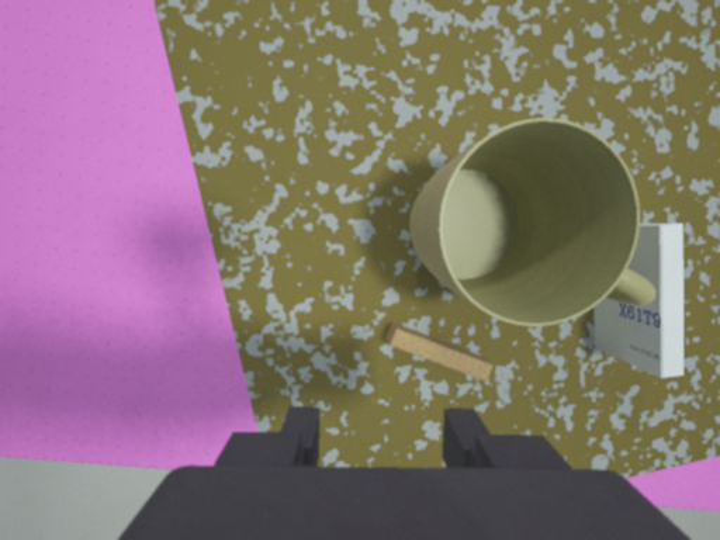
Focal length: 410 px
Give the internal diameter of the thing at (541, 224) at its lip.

roughly 7.7 centimetres

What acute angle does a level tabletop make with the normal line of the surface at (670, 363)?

roughly 88°

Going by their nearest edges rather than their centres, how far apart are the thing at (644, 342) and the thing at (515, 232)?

roughly 1.2 centimetres

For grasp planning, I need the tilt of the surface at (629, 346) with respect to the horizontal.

roughly 90°

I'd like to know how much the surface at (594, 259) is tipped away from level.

roughly 89°

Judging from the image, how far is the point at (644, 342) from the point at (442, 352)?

roughly 10.6 centimetres

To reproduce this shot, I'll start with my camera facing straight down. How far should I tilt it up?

roughly 7°

